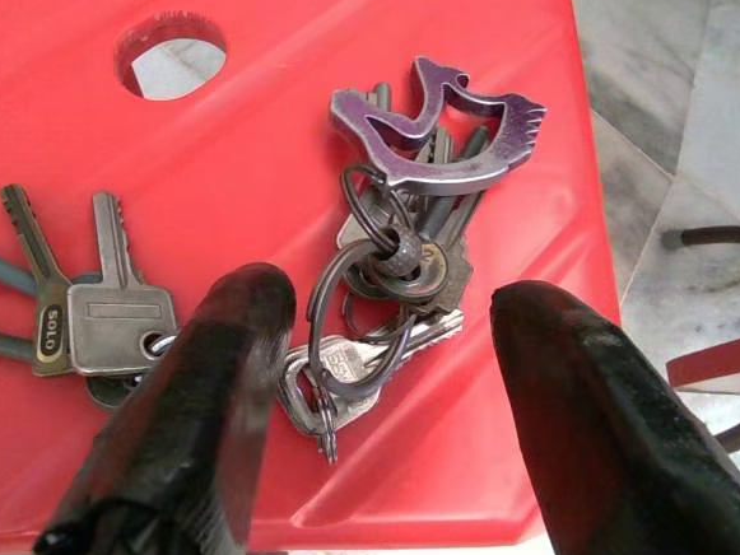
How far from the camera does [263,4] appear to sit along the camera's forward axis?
150mm

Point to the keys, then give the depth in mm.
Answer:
[384,287], 125 mm

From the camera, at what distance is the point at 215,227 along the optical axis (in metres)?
0.130

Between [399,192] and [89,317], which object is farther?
[399,192]

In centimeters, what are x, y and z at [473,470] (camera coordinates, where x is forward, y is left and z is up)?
(11.7, -2.3, -4.4)

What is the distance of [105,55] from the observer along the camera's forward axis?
5.54 inches

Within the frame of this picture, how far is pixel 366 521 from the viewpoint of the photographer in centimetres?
11.2

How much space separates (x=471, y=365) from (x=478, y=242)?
3.5cm

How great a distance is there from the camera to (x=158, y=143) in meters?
0.135

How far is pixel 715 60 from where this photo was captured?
0.782 metres

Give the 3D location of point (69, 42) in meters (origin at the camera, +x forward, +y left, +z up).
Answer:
(0.140, 0.083, 0.065)

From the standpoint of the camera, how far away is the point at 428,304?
123 millimetres

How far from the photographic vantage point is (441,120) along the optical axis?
0.492ft

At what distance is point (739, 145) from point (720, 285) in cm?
22.3

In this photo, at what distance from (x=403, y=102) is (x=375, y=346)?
0.076 meters

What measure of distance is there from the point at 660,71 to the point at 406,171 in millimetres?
796

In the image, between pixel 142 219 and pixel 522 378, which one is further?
pixel 142 219

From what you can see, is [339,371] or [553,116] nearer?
[339,371]
